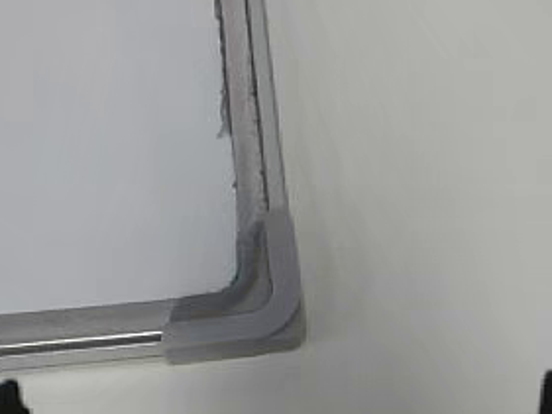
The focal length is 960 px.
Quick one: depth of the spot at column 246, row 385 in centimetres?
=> around 31.6cm
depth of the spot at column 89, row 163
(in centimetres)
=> around 34.8cm
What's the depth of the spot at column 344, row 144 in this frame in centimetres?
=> around 35.8cm
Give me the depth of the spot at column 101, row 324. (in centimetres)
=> around 31.4cm
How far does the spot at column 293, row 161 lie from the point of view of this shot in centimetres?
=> around 35.5cm
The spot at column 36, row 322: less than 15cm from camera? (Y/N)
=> N
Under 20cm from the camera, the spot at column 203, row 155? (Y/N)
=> N
